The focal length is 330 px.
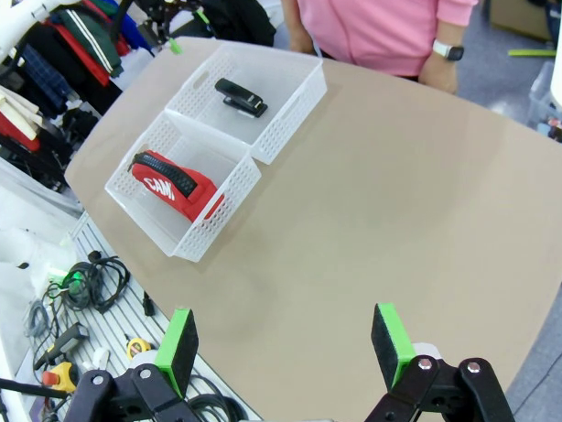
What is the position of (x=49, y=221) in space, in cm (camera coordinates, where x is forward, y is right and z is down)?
(174.4, -145.4, 6.0)

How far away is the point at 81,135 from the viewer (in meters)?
3.090

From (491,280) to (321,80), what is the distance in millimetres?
437

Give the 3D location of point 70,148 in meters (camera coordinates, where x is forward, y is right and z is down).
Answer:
(2.780, -2.058, -0.624)

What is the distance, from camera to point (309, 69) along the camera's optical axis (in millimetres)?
592

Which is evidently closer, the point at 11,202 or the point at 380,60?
the point at 380,60

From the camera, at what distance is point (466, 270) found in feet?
1.279

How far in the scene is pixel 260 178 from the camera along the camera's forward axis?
585mm

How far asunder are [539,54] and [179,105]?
205.8 centimetres

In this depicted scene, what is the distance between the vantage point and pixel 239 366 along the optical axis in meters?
0.450

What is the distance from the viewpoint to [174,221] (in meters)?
0.620

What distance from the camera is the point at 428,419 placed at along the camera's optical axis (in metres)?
0.326

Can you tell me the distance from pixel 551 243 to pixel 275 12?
9.463ft

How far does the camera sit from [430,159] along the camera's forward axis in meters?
0.477

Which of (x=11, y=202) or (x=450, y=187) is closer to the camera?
(x=450, y=187)

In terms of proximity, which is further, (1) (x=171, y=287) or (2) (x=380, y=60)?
(2) (x=380, y=60)

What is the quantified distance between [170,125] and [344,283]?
1.662ft

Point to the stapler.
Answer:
(241, 96)
